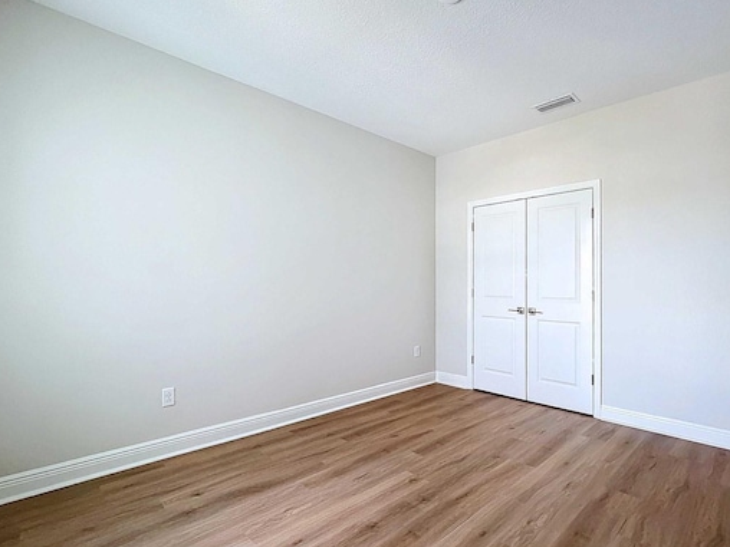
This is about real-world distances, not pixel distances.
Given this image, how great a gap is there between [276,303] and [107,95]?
1806mm

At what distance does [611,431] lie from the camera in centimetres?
291

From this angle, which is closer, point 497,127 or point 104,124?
point 104,124

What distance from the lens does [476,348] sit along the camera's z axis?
13.9 feet

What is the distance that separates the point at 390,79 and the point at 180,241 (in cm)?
203

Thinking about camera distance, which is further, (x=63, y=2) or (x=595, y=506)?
(x=63, y=2)

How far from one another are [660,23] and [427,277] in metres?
3.01

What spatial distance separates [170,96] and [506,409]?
3.86 meters

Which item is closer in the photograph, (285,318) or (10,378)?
(10,378)

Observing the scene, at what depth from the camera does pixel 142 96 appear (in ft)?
8.78

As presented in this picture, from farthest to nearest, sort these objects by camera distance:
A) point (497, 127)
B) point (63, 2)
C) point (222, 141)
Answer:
point (497, 127)
point (222, 141)
point (63, 2)

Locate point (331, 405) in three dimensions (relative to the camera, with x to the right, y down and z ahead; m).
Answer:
(-0.32, 1.28, 3.54)

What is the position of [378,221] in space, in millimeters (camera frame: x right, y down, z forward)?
(161, -553, 4067)

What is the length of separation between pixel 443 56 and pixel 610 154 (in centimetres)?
182

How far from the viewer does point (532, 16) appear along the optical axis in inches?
87.7

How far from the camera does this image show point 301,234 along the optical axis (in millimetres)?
3420

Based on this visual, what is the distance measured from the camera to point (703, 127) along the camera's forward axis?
2787 millimetres

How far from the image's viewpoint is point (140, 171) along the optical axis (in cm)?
263

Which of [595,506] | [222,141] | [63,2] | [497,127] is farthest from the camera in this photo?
[497,127]

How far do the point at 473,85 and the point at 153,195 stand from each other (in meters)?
2.56

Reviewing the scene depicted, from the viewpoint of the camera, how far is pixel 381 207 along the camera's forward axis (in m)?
4.10

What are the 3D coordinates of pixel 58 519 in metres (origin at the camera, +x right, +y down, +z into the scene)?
(-1.60, 1.29, 1.98)

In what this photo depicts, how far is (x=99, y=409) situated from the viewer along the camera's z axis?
2.42 m
